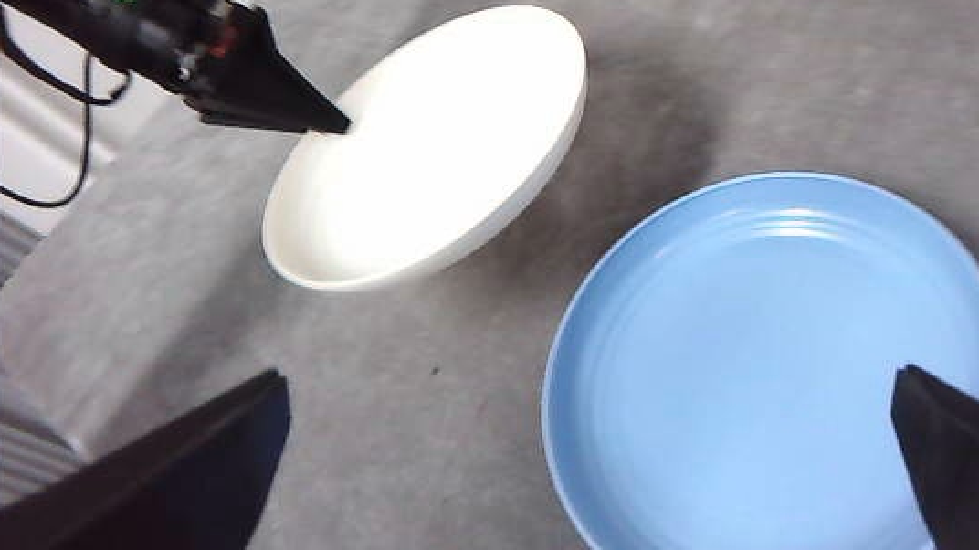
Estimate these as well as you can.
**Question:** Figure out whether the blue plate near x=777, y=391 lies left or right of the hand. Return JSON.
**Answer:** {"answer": "right"}

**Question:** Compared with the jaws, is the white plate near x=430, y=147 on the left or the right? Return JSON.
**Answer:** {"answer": "left"}

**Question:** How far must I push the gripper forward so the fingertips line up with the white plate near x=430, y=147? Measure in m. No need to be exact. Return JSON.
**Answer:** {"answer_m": 0.35}

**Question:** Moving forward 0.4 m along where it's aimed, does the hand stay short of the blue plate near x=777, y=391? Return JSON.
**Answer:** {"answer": false}

